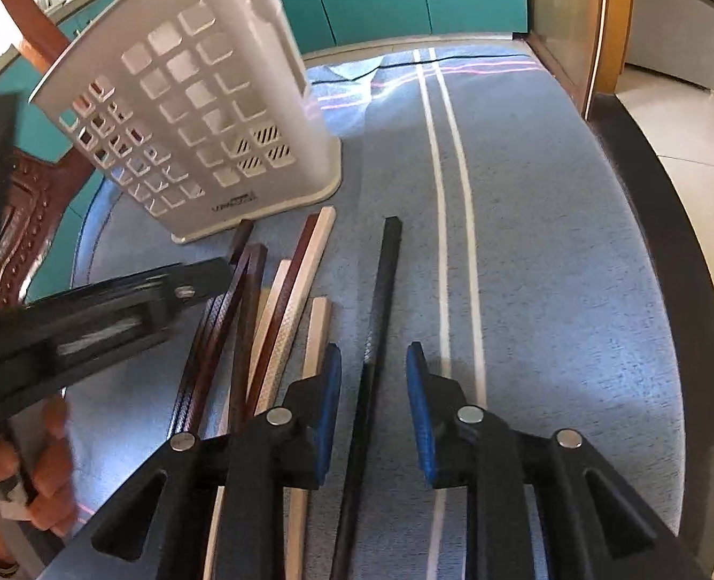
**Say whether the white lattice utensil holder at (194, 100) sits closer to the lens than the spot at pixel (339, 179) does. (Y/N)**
Y.

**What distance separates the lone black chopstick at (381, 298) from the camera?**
Looks like 5.5in.

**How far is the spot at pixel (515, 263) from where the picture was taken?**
5.0in, roughly.

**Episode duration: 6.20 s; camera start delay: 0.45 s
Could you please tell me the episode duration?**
The episode duration is 6.20 s.

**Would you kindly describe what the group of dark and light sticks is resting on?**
The sticks are resting on the blue-grey cloth with pale stripes.

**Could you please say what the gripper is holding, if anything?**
Nothing; its jaws are open.

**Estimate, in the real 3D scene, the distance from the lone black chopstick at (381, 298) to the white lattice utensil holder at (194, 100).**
Approximately 4.9in.

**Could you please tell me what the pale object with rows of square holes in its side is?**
It is a plastic basket or holder with a lattice of square holes.

